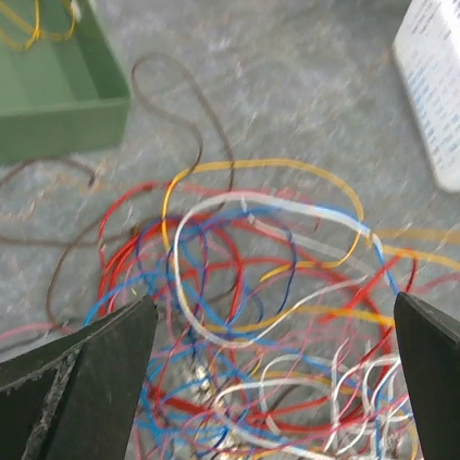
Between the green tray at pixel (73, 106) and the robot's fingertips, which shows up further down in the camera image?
the robot's fingertips
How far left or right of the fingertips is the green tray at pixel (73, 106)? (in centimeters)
12.0 cm to the left
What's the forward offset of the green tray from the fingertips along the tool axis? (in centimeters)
14.6 cm
